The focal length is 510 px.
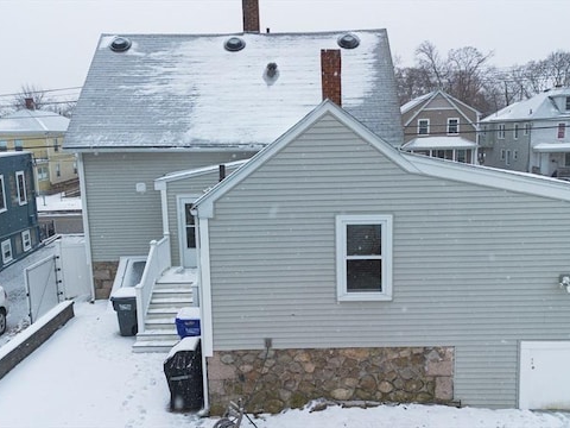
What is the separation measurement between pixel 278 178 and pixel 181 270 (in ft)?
20.4

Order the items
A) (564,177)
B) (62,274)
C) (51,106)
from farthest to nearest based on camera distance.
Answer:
(51,106) > (564,177) > (62,274)

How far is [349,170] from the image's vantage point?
7640 millimetres

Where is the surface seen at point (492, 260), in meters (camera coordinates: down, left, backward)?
(0.71, -3.16, -7.63)

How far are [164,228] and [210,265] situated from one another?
5.70 m

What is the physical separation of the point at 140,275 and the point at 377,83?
30.1ft

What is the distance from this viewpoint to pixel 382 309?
7.84 meters

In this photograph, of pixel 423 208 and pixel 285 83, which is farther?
pixel 285 83

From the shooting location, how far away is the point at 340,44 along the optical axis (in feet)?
58.8

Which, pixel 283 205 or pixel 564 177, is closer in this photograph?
pixel 283 205

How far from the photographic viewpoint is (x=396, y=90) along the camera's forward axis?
15.8 metres

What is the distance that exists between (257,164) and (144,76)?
416 inches

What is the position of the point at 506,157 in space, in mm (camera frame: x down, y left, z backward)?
(-4850, -19032, -42961)

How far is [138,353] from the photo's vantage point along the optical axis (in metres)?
10.4

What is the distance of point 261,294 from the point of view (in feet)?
26.0

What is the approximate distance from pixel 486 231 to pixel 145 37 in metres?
14.9

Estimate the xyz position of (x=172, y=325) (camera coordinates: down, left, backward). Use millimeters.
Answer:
(2356, 2371, -11017)

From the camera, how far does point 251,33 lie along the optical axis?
62.8 feet

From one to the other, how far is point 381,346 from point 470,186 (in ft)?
9.27

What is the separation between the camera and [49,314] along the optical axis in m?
11.9

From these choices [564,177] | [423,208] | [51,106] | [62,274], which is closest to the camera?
[423,208]

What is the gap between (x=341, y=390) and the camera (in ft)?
26.6

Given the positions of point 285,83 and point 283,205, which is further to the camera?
point 285,83
